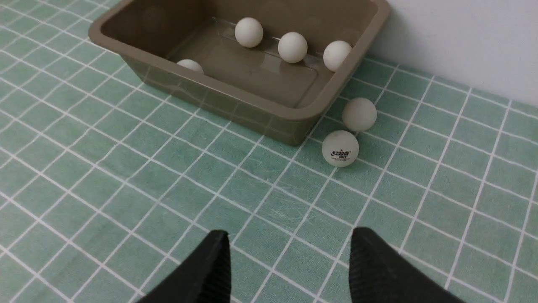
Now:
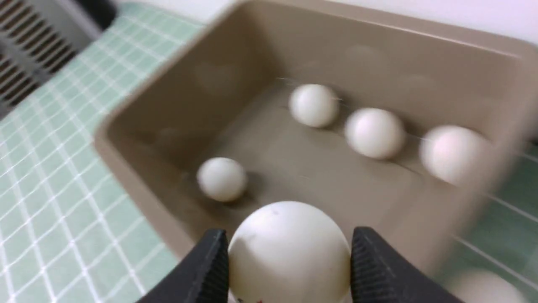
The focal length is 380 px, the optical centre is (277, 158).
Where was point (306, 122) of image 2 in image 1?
[241, 43]
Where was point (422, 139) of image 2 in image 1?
[317, 52]
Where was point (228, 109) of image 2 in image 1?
[166, 34]
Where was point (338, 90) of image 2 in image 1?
[258, 23]
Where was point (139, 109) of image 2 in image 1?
[102, 23]
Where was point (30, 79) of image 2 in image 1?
out of view
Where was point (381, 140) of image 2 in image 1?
[297, 52]
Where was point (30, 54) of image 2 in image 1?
out of view
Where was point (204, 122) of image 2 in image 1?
[148, 43]
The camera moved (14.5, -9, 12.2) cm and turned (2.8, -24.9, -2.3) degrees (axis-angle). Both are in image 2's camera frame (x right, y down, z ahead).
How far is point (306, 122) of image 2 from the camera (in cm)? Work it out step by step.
In image 1: (241, 43)
Lens distortion: small
Corrected for the turn = (241, 43) rotated by (-2.8, 24.9, 2.3) degrees = (415, 59)
Parallax in x = 415 - 306 = 109 px
Pixels from centre = 415 - 277 = 138 px
Depth = (focal length * move right - pixels from centre * move ahead) / parallax = (380 * 14.5 - 138 * 12.2) / 109 = (5510 - 1683.6) / 109 = 3826.4 / 109 = 35.1 cm
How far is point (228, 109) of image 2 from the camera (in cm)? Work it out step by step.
In image 1: (166, 34)
Lens distortion: small
Corrected for the turn = (166, 34) rotated by (-2.8, 24.9, 2.3) degrees = (339, 57)
Parallax in x = 339 - 228 = 111 px
Pixels from centre = 339 - 277 = 62 px
Depth = (focal length * move right - pixels from centre * move ahead) / parallax = (380 * 14.5 - 62 * 12.2) / 111 = (5510 - 756.4) / 111 = 4753.6 / 111 = 42.8 cm
